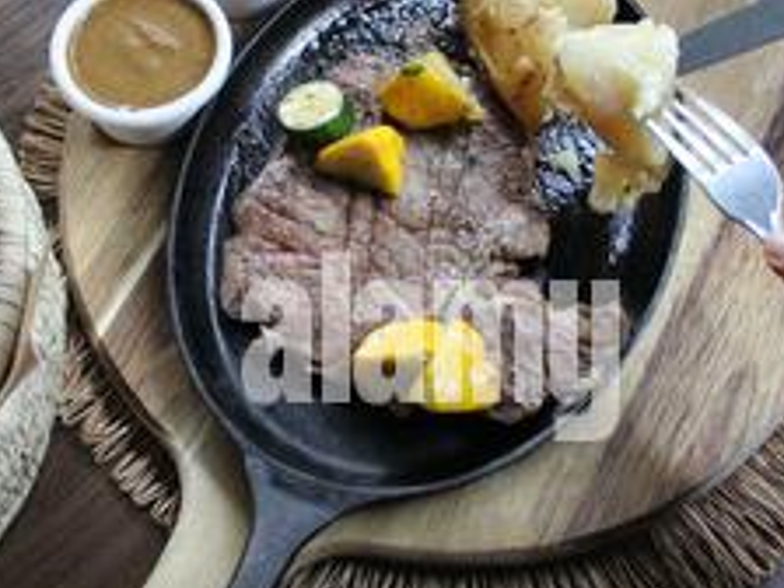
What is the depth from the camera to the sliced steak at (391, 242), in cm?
52.5
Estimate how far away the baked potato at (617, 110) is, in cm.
49.5
